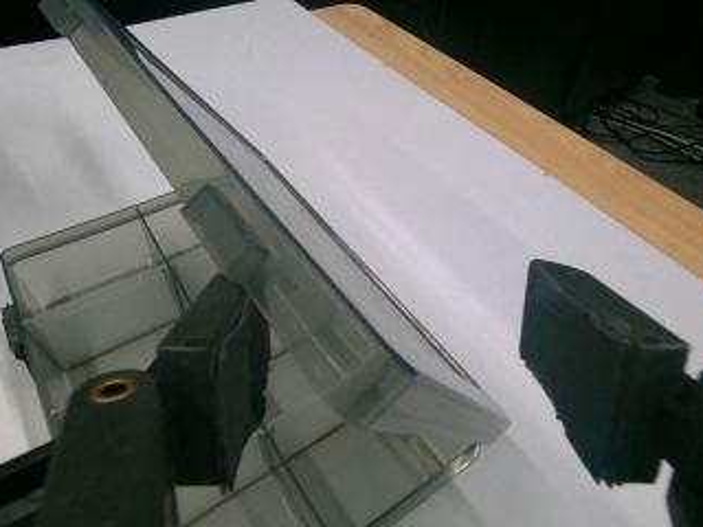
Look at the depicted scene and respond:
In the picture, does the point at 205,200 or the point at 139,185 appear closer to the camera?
the point at 205,200

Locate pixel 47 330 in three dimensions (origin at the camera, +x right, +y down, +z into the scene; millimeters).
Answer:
(-133, 29, 208)

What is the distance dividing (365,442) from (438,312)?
8.5cm

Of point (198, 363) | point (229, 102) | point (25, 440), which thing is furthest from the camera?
point (229, 102)

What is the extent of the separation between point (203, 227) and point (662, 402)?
0.268ft

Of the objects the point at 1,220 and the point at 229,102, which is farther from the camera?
the point at 229,102

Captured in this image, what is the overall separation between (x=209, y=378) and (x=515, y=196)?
0.307 meters

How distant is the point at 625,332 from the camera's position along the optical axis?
0.229 feet

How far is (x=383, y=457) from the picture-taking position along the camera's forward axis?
210 millimetres

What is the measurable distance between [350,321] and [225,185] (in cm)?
3.6

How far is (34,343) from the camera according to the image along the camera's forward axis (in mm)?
201

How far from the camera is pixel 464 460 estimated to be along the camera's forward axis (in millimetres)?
173

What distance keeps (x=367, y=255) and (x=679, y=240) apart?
0.766 feet

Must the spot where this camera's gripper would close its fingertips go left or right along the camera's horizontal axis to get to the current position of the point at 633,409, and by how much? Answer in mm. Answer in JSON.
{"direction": "right", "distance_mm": 32}

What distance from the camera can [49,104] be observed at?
1.270 feet

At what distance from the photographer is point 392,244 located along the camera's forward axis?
299 mm

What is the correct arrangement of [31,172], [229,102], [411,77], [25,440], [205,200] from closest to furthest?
1. [205,200]
2. [25,440]
3. [31,172]
4. [229,102]
5. [411,77]

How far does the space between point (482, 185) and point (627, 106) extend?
1.747 metres

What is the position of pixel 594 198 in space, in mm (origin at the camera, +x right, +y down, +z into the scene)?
(189, -51, 369)

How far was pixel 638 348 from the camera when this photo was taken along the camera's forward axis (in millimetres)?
66

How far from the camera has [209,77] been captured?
0.429 meters

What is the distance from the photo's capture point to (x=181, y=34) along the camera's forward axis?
0.483m

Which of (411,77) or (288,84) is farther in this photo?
(411,77)

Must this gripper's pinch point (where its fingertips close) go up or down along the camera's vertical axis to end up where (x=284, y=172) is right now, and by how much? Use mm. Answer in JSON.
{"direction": "up", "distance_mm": 72}

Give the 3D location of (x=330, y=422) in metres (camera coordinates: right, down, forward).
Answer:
(-0.009, 0.070, 0.211)

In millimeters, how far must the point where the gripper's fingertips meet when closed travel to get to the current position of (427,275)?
175

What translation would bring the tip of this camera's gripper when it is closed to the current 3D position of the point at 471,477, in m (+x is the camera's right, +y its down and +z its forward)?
(0.043, 0.087, 0.095)
